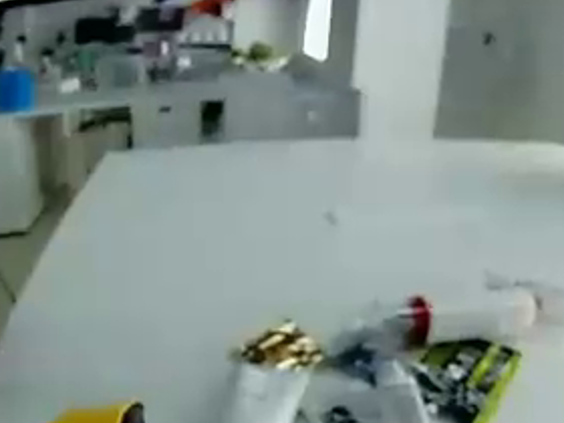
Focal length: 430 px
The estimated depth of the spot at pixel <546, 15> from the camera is 2.37 m.
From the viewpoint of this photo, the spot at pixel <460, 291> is 0.45 m away.
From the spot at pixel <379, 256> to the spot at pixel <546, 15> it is 2.89 m.
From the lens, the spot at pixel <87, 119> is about 4.12 m away.
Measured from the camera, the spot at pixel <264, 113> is 1.31 m away.
